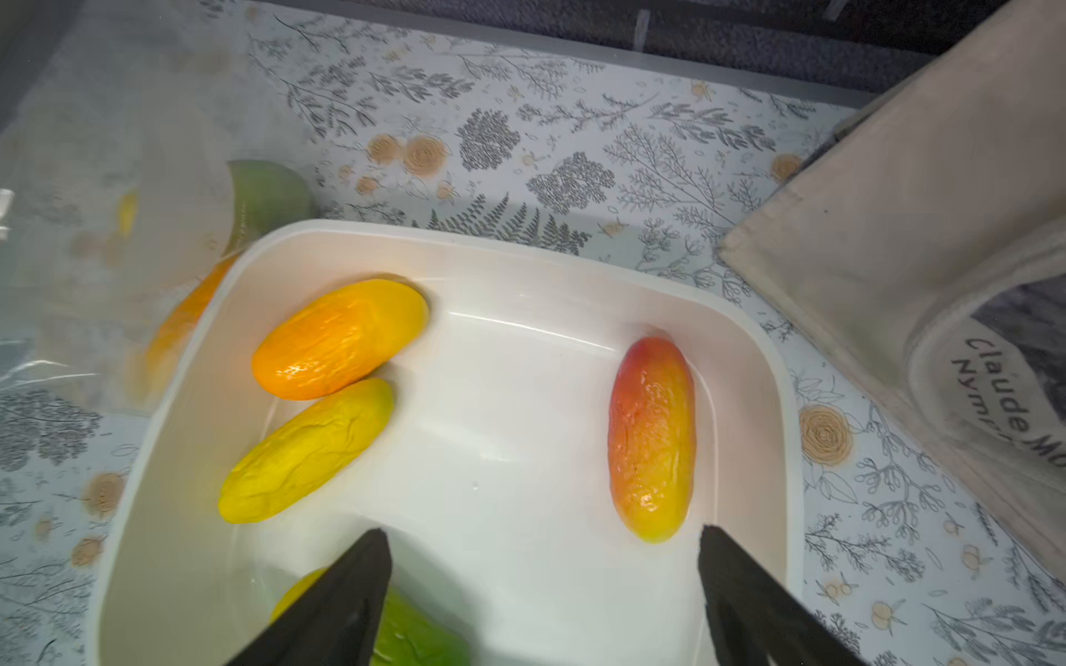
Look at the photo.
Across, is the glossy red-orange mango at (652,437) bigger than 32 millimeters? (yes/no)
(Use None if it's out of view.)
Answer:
Yes.
